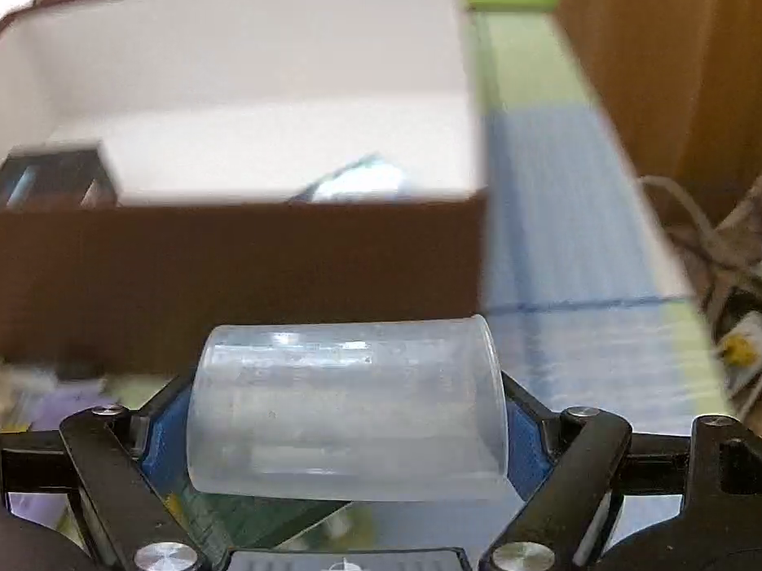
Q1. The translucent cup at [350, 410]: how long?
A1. 2.4 inches.

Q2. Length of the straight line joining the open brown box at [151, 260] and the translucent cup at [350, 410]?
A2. 5.2 inches.

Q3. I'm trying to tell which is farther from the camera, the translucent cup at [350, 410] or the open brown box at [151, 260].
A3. The open brown box.

